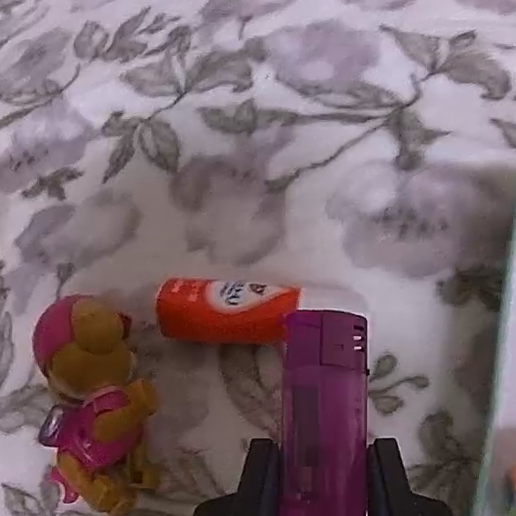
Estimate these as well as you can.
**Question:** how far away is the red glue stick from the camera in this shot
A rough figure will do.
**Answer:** Its depth is about 0.19 m.

